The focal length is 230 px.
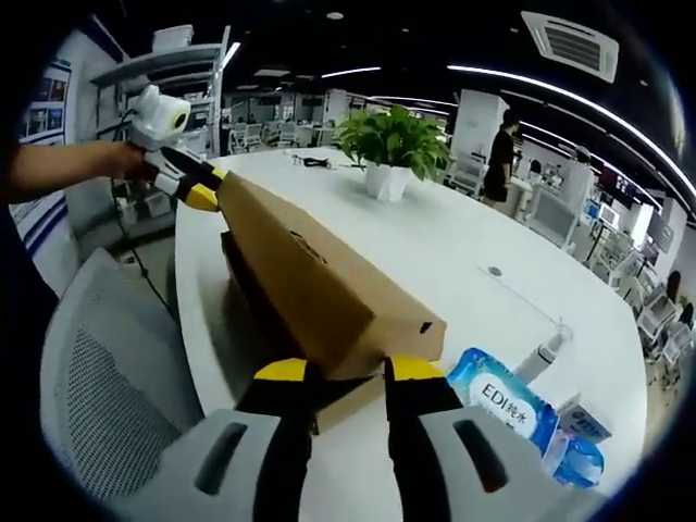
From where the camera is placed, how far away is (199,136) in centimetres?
165.4

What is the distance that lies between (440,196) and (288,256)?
3.089 ft

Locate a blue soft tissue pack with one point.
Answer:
(502,400)

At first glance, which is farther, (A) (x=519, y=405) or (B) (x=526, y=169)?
(B) (x=526, y=169)

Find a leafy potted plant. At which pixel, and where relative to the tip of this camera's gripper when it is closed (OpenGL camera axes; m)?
(392, 141), offset (0.106, 0.371, -0.439)

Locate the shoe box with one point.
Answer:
(253,297)

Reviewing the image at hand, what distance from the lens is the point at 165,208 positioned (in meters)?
1.75

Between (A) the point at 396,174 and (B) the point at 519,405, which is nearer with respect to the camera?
(B) the point at 519,405

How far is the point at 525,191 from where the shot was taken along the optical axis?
2455 mm

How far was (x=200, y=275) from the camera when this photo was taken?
0.35 metres

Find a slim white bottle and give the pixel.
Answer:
[543, 351]

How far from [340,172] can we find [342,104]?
254.14 inches

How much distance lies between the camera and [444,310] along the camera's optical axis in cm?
35.3

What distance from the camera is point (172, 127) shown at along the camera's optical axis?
194 mm

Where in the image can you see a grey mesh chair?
[104, 370]

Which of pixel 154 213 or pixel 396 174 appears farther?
pixel 154 213

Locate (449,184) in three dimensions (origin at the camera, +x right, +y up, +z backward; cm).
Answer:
(155.6, 112.8, -320.0)

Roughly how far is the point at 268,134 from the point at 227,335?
6.40 m

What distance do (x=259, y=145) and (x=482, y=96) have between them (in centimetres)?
562.5

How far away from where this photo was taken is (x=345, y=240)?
0.51m

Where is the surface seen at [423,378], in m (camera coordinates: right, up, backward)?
(0.031, -0.050, -0.082)

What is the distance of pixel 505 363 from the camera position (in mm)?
260
